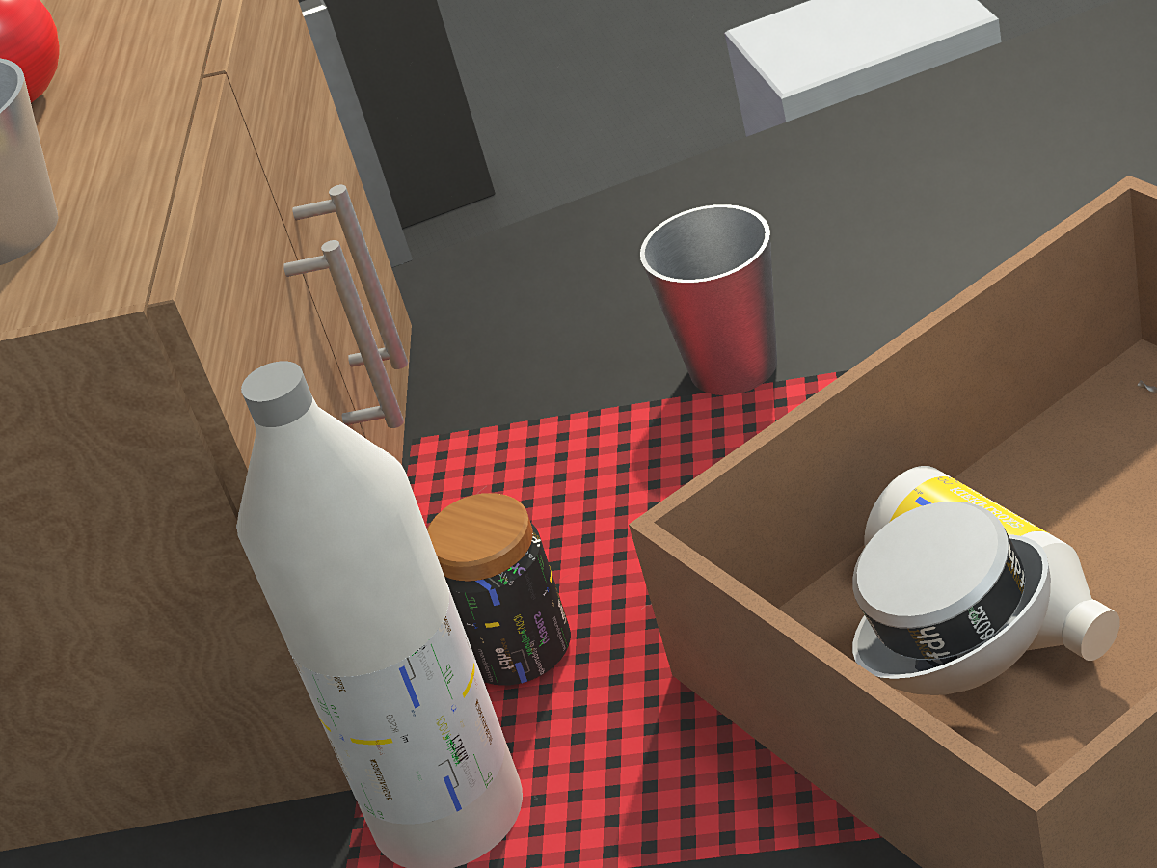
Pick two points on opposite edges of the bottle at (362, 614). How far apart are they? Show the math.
True size ≈ 8.5 cm
Edges: (288, 648), (444, 579)
Apparent size = √((444 − 288)² + (648 − 579)²) = 171 px
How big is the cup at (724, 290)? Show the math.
True size ≈ 12.5 cm
Edges: (690, 209), (763, 382)
Apparent size = √((763 − 690)² + (382 − 209)²) = 188 px
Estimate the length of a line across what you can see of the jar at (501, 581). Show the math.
True size ≈ 11.4 cm
Edges: (469, 495), (536, 676)
Apparent size = √((536 − 469)² + (676 − 495)²) = 193 px
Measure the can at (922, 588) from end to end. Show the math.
True size ≈ 8.3 cm
Edges: (866, 617), (1012, 543)
Apparent size = √((1012 − 866)² + (617 − 543)²) = 164 px
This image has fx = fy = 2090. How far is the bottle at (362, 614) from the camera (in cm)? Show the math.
Distance = focal length × true size ÷ apparent size = 2090 × 8.5 ÷ 171 = 103.9 cm
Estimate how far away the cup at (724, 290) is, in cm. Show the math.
Distance = focal length × true size ÷ apparent size = 2090 × 12.5 ÷ 188 = 139.0 cm
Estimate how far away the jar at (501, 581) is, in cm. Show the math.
Distance = focal length × true size ÷ apparent size = 2090 × 11.4 ÷ 193 = 123.5 cm
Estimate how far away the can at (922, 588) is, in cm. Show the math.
Distance = focal length × true size ÷ apparent size = 2090 × 8.3 ÷ 164 = 105.8 cm
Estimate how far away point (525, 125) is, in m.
3.420
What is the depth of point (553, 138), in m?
3.368
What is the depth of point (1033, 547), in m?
1.090
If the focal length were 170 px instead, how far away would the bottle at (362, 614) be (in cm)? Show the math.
Distance = focal length × true size ÷ apparent size = 170 × 8.5 ÷ 171 = 8.5 cm
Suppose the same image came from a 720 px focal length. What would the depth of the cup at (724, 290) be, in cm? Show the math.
Distance = focal length × true size ÷ apparent size = 720 × 12.5 ÷ 188 = 47.9 cm
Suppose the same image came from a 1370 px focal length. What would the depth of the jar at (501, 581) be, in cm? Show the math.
Distance = focal length × true size ÷ apparent size = 1370 × 11.4 ÷ 193 = 80.9 cm
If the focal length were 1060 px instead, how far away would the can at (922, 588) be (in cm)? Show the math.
Distance = focal length × true size ÷ apparent size = 1060 × 8.3 ÷ 164 = 53.6 cm
